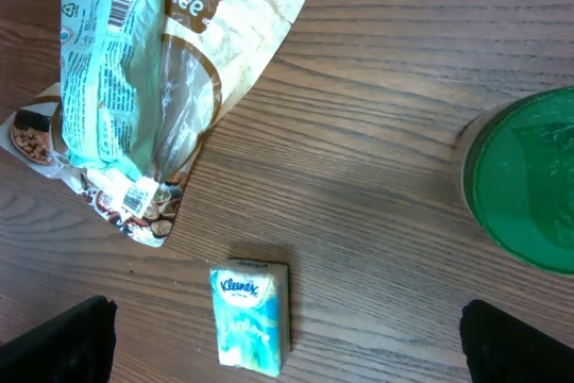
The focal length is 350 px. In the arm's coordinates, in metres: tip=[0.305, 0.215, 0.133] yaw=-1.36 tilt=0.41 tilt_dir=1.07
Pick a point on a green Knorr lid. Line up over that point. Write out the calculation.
Green Knorr lid: pixel (555, 175)
Spot straight below the gripper: (364, 209)
Error right in the picture ≈ 0.075 m
Error up in the picture ≈ 0.036 m
Picture right, in the arm's axes = (cos(yaw), sin(yaw)) = (cos(-1.36), sin(-1.36)) = (0.209, -0.978)
Picture up, in the arm's axes = (-sin(yaw), cos(yaw)) = (0.978, 0.209)
Move = error right × picture right + error up × picture up = 0.075 × (0.209, -0.978) + 0.036 × (0.978, 0.209) = (0.051, -0.066) m
Target = tip + move = (0.305, 0.215) + (0.051, -0.066) = (0.356, 0.149) m
Length of the move = √(0.051² + (-0.066)²) = 0.083 m
Already lined up (within 0.02 m)? 0.083 ≥ 0.02, so no
